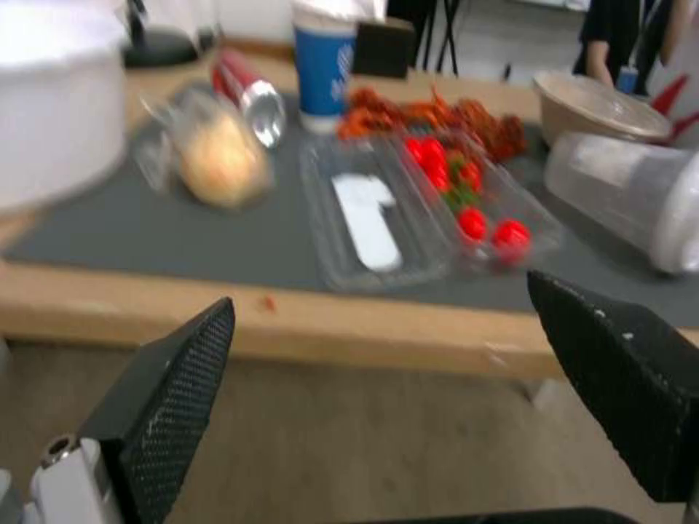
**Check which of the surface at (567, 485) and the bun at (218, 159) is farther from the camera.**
surface at (567, 485)

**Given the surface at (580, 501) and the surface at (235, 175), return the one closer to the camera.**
surface at (235, 175)

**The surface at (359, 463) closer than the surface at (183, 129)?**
No

